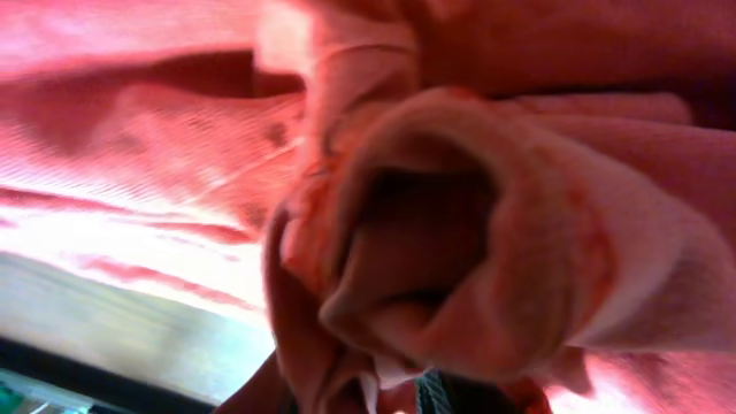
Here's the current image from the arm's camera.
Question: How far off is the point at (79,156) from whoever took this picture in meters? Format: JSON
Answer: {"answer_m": 0.108}

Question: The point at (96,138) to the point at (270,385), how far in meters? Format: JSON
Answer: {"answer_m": 0.092}

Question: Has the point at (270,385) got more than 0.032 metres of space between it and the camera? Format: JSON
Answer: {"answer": true}

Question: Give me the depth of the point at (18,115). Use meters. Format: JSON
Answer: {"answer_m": 0.105}

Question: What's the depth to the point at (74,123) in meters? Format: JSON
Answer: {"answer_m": 0.108}

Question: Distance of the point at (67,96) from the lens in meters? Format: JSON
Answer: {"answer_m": 0.106}

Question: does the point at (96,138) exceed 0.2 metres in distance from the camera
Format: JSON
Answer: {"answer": false}

